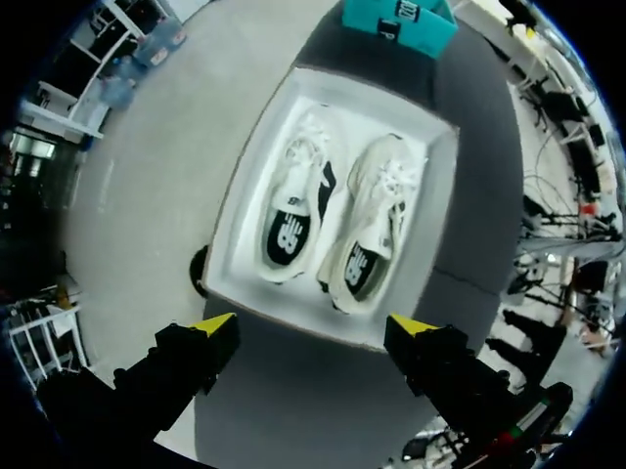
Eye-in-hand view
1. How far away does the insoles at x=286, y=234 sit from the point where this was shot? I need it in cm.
31 cm.
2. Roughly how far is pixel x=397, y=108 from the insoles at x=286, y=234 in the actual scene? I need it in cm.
29 cm.
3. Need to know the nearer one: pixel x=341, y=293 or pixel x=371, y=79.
Pixel x=341, y=293.
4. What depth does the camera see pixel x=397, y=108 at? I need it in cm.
28 cm.
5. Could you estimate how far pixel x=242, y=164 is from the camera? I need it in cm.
25 cm.
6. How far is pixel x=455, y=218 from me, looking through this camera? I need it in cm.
35 cm.
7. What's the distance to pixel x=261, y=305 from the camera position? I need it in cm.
27 cm.
